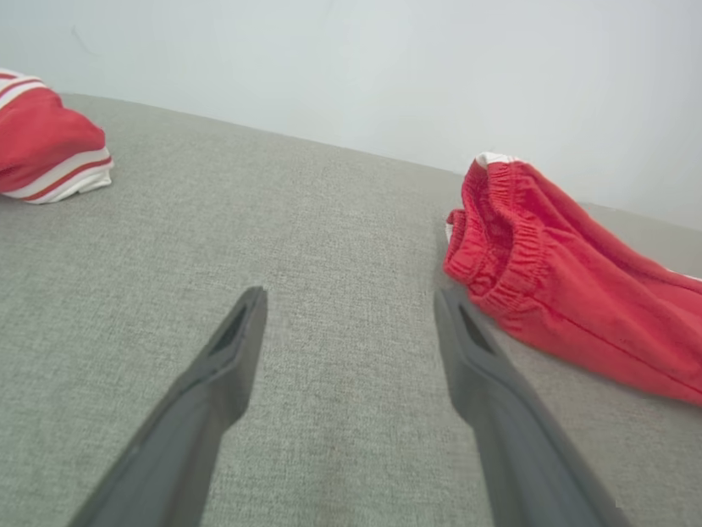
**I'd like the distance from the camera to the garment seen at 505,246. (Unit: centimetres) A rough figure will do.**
About 26cm

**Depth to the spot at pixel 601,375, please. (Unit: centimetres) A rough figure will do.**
About 24cm

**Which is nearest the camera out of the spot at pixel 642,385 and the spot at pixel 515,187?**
The spot at pixel 642,385

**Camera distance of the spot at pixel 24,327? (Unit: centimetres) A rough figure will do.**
About 18cm

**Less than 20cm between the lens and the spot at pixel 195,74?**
Nope

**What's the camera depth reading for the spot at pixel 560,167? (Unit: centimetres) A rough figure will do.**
About 67cm

